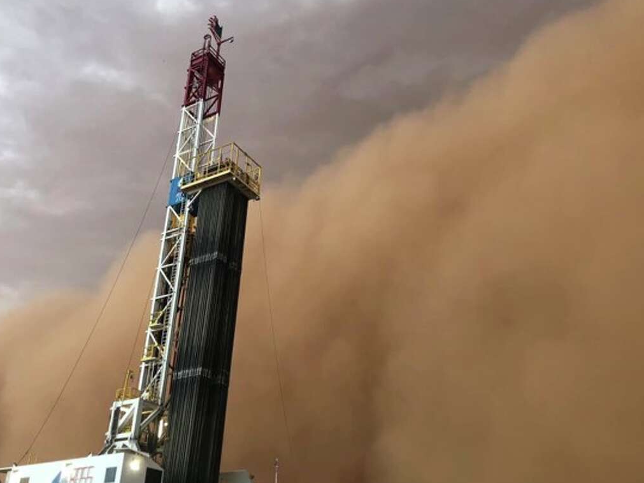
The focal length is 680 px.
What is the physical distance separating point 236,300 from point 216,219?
13.3ft

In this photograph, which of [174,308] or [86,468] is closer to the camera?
[86,468]

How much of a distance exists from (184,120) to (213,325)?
14.1m

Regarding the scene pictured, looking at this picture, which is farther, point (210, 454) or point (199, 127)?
point (199, 127)

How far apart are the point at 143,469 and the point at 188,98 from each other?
2214cm

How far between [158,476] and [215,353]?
232 inches

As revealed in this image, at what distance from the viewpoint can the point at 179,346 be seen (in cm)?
3085

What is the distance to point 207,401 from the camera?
97.2 ft

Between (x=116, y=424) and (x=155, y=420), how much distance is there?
173cm

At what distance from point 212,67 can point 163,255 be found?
41.1 feet

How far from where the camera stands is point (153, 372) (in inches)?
1292

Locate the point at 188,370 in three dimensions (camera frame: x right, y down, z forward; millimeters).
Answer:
(-5884, 5697, 29926)

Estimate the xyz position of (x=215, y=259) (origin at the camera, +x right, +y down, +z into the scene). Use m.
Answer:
(-4.97, 0.82, 31.65)

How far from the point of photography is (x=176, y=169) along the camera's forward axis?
37383 millimetres

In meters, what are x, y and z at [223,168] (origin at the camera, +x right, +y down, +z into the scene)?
(-4.93, -3.64, 33.81)

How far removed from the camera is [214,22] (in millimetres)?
41760

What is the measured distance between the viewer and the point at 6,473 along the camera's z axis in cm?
3014

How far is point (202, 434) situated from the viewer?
28.9m

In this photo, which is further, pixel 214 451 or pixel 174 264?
pixel 174 264

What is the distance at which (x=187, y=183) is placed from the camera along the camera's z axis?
35319 millimetres

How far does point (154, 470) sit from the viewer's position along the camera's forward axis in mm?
26638
